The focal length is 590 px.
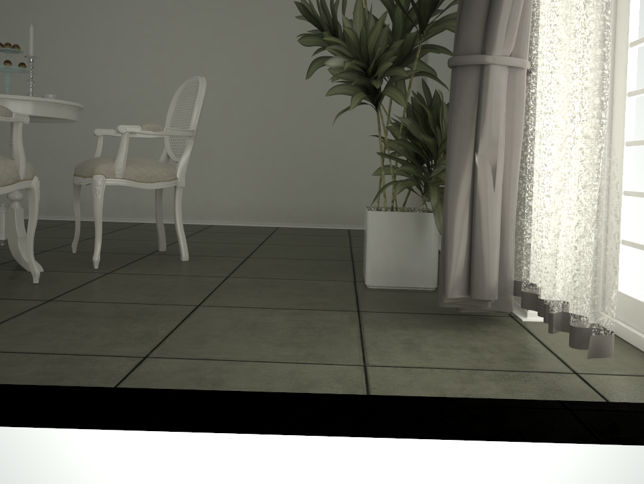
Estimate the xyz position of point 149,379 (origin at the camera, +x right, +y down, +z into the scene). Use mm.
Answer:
(-438, 346, 1544)

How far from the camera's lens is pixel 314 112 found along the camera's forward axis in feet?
16.8

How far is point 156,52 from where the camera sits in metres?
5.10

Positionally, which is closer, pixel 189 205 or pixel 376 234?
pixel 376 234

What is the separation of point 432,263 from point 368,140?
2627 millimetres

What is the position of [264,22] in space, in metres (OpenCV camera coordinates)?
(-0.51, -1.92, 5.03)

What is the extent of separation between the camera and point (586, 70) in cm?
149

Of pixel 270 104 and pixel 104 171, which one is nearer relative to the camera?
pixel 104 171

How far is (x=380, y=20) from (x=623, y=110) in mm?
1025

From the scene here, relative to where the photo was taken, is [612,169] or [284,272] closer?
[612,169]

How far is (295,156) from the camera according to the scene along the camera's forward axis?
17.0 ft

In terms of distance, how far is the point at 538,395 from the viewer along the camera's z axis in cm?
150

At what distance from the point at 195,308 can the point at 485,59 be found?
1.38m

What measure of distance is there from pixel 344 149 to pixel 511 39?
3.27 m

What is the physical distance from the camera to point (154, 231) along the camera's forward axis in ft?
15.3

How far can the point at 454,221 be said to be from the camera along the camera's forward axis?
201 centimetres

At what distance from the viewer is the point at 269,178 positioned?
5.21m

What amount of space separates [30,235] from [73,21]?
3296 millimetres

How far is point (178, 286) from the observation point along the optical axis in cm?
265

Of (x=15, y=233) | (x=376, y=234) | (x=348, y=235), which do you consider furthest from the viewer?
(x=348, y=235)

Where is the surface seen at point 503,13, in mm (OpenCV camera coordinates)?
(583, -730, 1826)

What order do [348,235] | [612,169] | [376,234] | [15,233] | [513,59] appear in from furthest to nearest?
[348,235]
[15,233]
[376,234]
[513,59]
[612,169]

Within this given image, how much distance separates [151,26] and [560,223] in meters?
4.46
